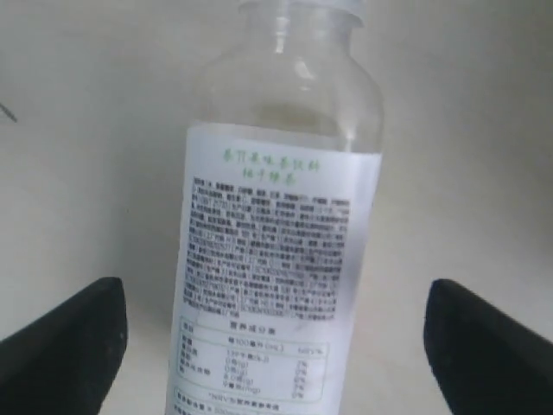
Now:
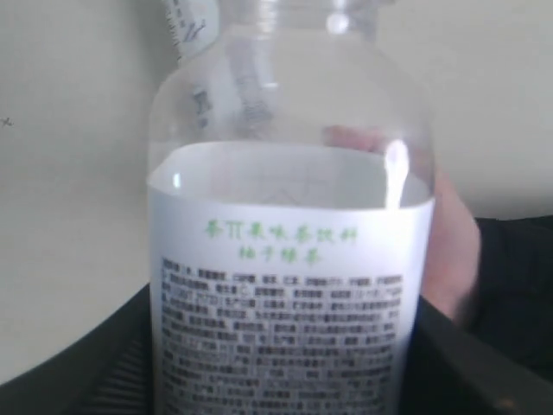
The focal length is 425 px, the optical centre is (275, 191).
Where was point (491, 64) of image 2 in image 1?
out of view
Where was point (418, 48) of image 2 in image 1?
out of view
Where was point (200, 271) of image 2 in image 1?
moved
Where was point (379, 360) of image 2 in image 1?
moved
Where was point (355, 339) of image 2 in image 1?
moved
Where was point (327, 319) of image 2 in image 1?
moved
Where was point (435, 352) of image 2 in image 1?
on the gripper
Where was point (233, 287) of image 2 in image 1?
moved
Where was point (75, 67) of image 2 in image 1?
out of view
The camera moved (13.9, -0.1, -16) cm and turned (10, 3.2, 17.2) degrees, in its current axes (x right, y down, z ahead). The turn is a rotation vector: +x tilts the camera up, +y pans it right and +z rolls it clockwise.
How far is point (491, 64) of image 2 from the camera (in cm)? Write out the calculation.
In image 1: out of view, so can't triangulate
Depth ≈ 34.6 cm
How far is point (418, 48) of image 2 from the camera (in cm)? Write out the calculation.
In image 1: out of view, so can't triangulate
Depth ≈ 34.6 cm
